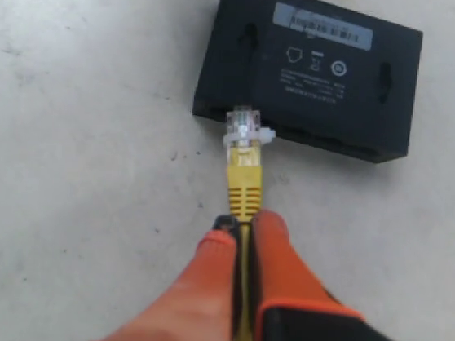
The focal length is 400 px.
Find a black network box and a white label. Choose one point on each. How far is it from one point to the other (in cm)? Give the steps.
Black network box: at (315, 68), depth ~ 14.9 cm
White label: at (323, 25), depth ~ 15.4 cm
Difference across the image ~ 1.8 cm
Depth difference = 15.4 - 14.9 = 0.5 cm
Total distance = sqrt(difference across the image**2 + depth difference**2) = sqrt(1.8**2 + 0.5**2) = 1.9 cm
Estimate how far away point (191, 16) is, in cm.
17.0
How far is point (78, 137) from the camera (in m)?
0.153
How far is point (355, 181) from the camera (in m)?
0.168
